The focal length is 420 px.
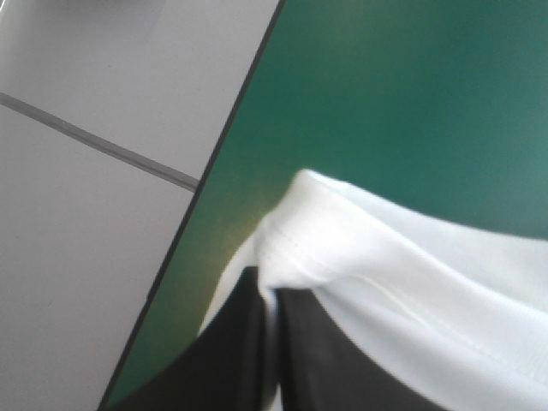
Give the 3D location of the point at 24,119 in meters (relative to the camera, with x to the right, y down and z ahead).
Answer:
(-0.203, -0.054, 0.353)

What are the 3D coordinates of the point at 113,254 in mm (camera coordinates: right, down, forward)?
(-114, 51, 308)

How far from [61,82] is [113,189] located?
4.28 inches

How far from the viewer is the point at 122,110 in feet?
1.077

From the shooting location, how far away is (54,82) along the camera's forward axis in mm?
353

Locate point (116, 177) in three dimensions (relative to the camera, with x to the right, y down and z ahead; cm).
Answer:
(-11.6, -0.5, 31.8)

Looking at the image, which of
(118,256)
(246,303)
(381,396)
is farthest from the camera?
(118,256)

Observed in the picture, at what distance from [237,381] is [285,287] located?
0.038 m

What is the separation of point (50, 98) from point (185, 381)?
13.71 inches

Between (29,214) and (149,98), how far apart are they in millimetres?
134

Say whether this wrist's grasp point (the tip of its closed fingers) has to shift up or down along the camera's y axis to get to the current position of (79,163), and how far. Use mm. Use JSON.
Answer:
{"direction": "up", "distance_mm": 48}

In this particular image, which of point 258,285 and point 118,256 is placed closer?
point 258,285

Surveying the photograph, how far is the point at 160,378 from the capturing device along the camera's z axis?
6.7 centimetres

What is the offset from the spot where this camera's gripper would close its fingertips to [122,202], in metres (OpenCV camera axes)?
(-0.110, -0.018, 0.193)

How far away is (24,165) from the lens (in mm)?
345

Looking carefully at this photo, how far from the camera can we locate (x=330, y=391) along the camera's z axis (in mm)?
62

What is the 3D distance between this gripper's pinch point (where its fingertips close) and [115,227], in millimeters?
224

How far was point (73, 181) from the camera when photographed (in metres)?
0.330

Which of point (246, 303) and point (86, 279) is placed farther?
point (86, 279)

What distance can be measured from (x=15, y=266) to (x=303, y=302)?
0.321m

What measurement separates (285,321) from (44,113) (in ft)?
1.103

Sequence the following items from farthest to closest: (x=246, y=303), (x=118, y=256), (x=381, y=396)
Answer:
1. (x=118, y=256)
2. (x=246, y=303)
3. (x=381, y=396)

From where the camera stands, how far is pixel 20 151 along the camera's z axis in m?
0.349

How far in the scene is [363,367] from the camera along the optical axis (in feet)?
0.230

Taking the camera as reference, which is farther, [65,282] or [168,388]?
[65,282]

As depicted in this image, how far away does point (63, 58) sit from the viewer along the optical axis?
35.3 centimetres

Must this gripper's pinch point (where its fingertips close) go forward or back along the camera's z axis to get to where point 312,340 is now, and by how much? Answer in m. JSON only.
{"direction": "back", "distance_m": 0.041}
